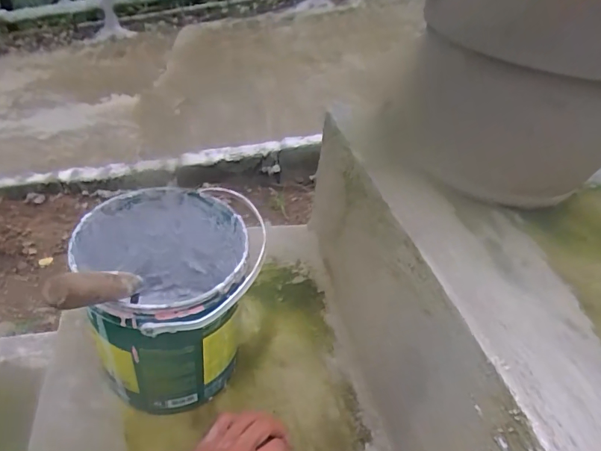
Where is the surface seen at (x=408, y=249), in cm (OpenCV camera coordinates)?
(10.7, 2.4, 42.5)

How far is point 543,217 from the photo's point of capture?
46.5 cm

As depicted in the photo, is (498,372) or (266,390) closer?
(498,372)

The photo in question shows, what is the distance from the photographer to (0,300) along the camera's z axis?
1.303 meters

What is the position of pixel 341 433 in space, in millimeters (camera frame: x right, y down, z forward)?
(49, 247, 506)

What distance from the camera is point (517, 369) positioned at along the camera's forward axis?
0.314m

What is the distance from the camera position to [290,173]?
177.8 centimetres

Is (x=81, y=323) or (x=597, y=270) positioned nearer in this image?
(x=597, y=270)

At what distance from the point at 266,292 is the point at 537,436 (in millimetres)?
424

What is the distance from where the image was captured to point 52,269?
1417 millimetres

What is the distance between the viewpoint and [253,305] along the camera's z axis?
0.629 meters

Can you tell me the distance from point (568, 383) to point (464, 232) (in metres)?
0.170

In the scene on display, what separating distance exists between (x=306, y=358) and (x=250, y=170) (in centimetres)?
129.2

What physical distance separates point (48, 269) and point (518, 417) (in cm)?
149.6

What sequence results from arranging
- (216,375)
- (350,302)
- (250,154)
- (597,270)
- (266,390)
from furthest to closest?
1. (250,154)
2. (350,302)
3. (266,390)
4. (216,375)
5. (597,270)

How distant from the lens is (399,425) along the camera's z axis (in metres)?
0.475

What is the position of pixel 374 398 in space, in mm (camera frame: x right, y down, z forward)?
(92, 215, 530)

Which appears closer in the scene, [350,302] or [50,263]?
[350,302]

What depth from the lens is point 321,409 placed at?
52.4cm

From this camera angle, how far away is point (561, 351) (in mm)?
332

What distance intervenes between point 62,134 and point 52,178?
819 millimetres

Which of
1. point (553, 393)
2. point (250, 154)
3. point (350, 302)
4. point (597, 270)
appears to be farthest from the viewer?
point (250, 154)

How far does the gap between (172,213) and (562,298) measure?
16.08 inches
